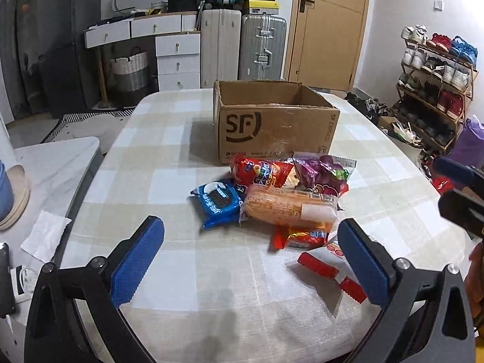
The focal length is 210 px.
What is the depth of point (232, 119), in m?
0.34
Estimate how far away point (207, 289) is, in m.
0.21
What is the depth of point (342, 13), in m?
2.37
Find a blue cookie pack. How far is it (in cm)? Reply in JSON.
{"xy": [219, 198], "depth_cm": 29.3}
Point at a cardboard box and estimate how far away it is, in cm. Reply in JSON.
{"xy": [259, 119], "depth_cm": 34.1}
